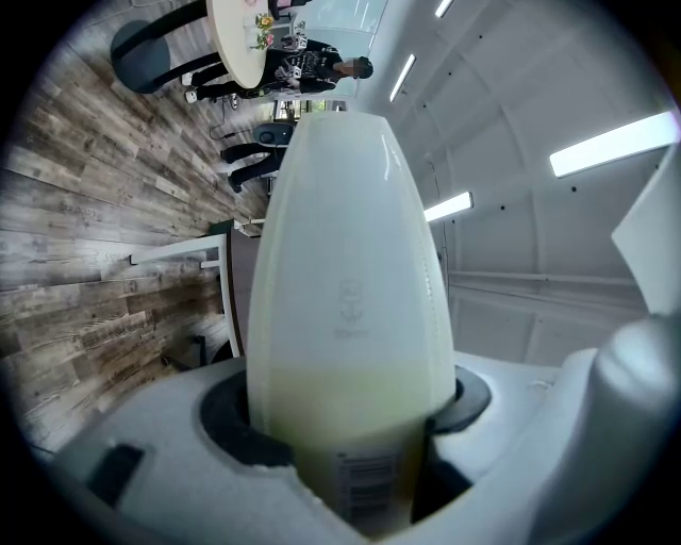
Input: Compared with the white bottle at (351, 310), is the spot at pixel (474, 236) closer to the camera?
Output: No
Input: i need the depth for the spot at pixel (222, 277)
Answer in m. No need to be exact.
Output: About 0.54 m
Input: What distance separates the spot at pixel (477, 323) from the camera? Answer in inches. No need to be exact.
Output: About 89 in
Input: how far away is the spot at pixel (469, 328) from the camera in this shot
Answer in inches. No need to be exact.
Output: About 95 in
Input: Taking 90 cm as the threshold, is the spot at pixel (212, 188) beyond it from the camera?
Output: Yes
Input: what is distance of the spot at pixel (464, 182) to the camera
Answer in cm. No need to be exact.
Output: About 237 cm
